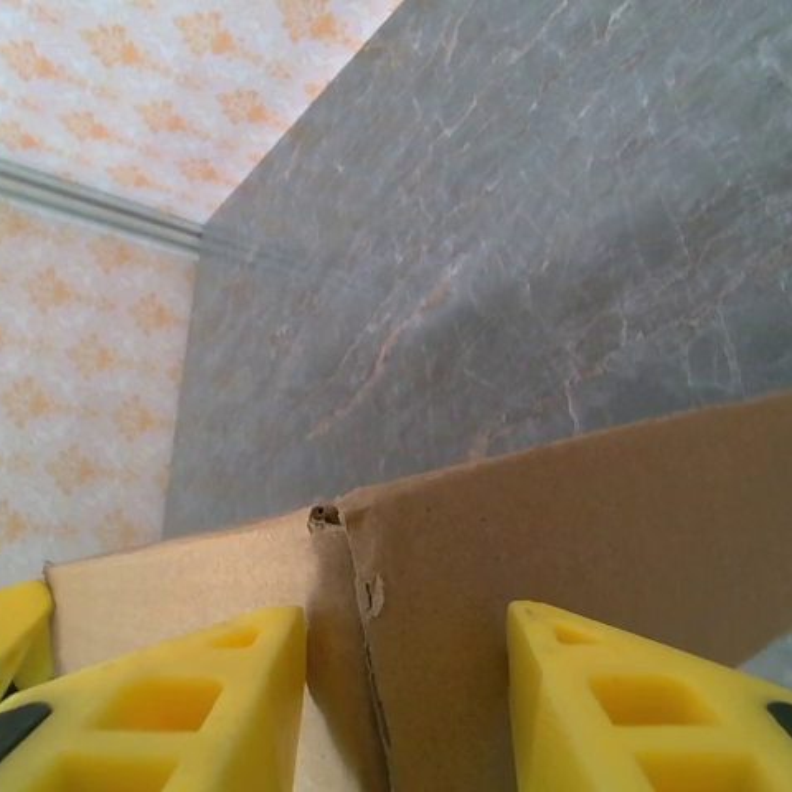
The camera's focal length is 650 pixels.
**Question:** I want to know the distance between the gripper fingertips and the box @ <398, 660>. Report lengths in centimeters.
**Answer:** 0.6 centimeters, roughly.

